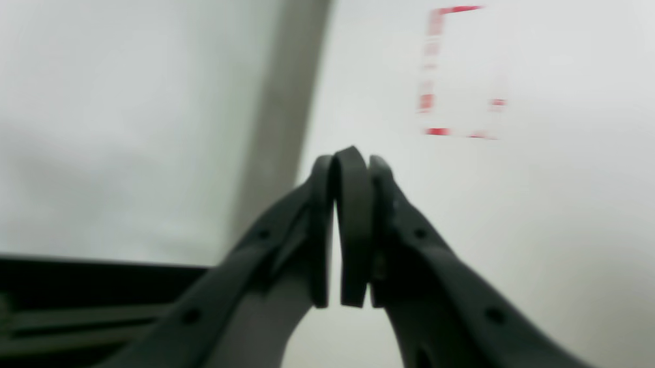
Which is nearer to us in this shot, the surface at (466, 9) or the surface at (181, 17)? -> The surface at (466, 9).
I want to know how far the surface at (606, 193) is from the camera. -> Approx. 10.7in.
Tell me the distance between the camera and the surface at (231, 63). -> Approx. 23.6in.
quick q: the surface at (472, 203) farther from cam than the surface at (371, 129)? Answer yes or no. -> No.
